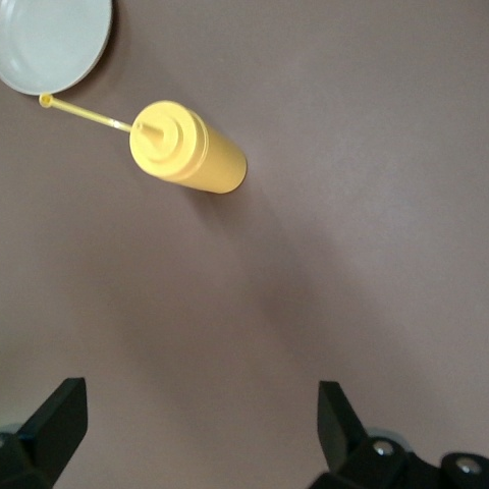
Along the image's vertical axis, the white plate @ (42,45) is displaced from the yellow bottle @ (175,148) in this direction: up.
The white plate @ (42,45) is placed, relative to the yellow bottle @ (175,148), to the left in this shot.
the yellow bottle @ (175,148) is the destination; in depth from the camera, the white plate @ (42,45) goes closer
